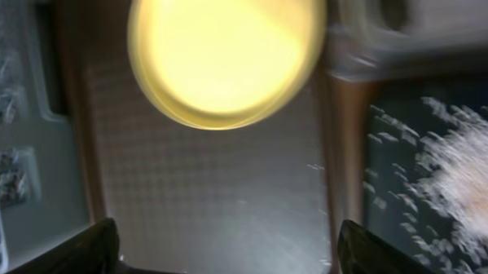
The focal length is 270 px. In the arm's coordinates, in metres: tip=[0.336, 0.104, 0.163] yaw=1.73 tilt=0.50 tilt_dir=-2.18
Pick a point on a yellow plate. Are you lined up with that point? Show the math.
Yellow plate: pixel (224, 53)
Going straight down, the gripper lands at: (290, 168)
Gap right in the image ≈ -0.067 m
Gap up in the image ≈ 0.111 m
Image right, in the arm's axes = (cos(yaw), sin(yaw)) = (cos(1.73), sin(1.73)) = (-0.159, 0.987)
Image up, in the arm's axes = (-sin(yaw), cos(yaw)) = (-0.987, -0.159)
Move = gap right × image right + gap up × image up = -0.067 × (-0.159, 0.987) + 0.111 × (-0.987, -0.159) = (-0.099, -0.084) m
Goal = tip + move = (0.336, 0.104) + (-0.099, -0.084) = (0.237, 0.020) m
Length of the move = √((-0.099)² + (-0.084)²) = 0.130 m
Lined up (within 0.02 m)? 0.130 ≥ 0.02, so no
